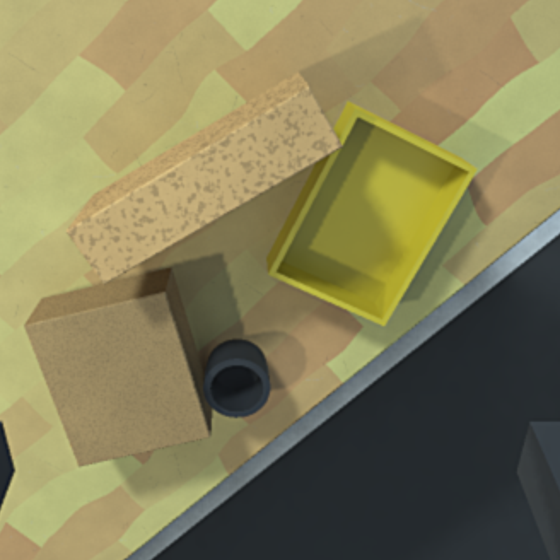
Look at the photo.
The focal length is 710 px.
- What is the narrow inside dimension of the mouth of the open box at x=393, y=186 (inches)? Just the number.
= 2.6
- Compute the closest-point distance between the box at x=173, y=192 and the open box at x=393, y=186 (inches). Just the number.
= 0.2
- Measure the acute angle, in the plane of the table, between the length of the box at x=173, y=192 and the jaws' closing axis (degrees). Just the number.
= 30
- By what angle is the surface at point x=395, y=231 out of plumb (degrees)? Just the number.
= 90
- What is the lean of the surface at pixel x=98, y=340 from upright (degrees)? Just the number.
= 90
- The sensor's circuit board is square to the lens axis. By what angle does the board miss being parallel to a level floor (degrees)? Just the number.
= 22
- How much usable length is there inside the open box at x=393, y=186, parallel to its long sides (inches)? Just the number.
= 3.6
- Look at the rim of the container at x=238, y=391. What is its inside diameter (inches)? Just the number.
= 1.2
